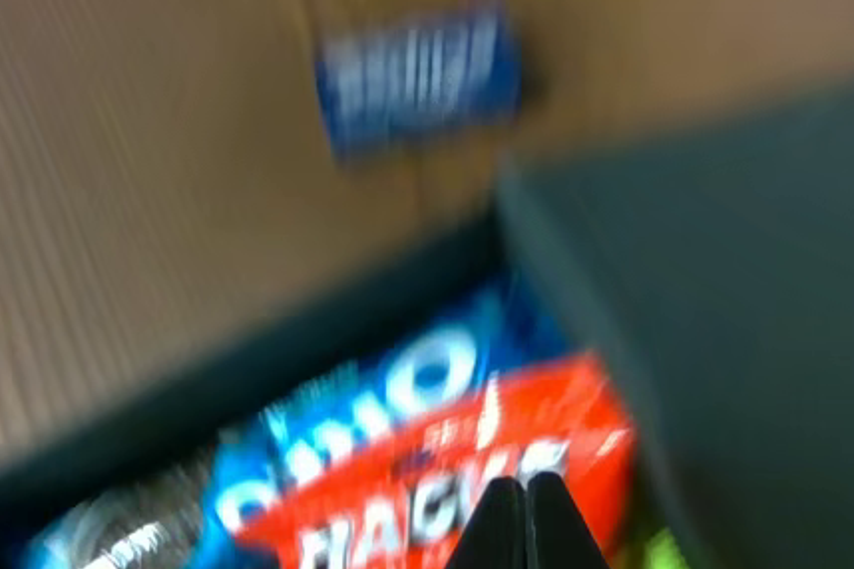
In the real world, the longest dimension of the blue Cadbury Dairy Milk bar at (417,76) is about 7.6 centimetres.
A gripper closing on the blue Cadbury Dairy Milk bar at (417,76) needs an opening of about 4.2 centimetres.
